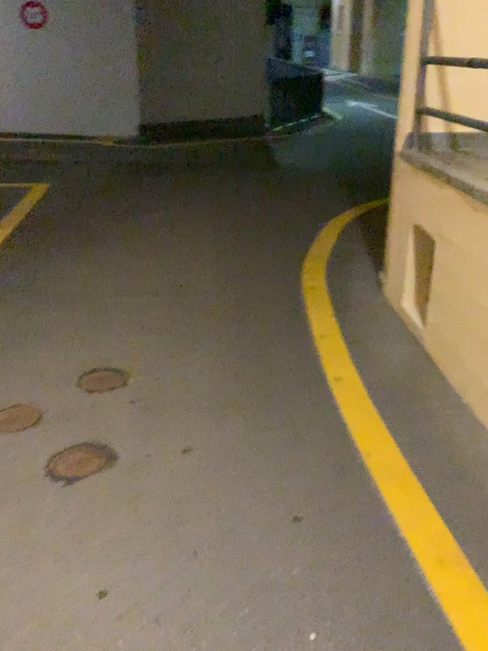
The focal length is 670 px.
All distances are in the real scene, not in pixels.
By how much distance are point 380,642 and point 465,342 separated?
5.11ft

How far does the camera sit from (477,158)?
3267mm

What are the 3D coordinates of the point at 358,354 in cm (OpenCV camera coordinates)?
(58, 15, 340)

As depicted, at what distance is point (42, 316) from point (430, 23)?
2658 millimetres

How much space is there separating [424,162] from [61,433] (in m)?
2.21

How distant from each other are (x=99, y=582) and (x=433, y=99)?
10.1 feet

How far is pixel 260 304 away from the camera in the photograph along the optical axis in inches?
159

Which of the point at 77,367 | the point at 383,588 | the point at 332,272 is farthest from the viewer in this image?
the point at 332,272

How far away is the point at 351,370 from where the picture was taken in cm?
323

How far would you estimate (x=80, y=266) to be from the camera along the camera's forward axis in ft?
15.3

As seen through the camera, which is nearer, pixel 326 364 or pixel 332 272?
pixel 326 364

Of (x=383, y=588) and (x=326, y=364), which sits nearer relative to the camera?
(x=383, y=588)

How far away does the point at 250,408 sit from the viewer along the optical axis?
9.53 ft

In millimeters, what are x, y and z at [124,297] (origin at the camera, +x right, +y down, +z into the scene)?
(-734, -169, 4133)

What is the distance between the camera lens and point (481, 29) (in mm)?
3619

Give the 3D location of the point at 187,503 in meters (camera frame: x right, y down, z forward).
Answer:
(-0.19, 0.61, 2.30)

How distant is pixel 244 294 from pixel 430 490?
2077 millimetres

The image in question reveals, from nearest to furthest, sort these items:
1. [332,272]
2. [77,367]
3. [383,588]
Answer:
[383,588], [77,367], [332,272]

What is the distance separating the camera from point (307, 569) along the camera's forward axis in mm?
2007

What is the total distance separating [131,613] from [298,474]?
0.83m

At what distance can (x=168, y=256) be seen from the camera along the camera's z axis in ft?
15.9

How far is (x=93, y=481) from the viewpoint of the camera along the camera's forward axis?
95.0 inches
